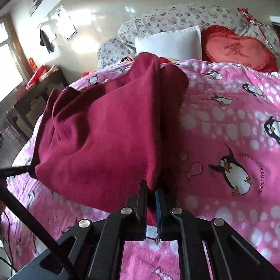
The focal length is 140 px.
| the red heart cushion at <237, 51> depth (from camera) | 408mm |
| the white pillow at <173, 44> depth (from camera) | 550mm |
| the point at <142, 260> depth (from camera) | 93mm |
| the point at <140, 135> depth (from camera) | 131mm |
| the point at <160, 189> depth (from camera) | 98mm |
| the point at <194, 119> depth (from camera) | 160mm |
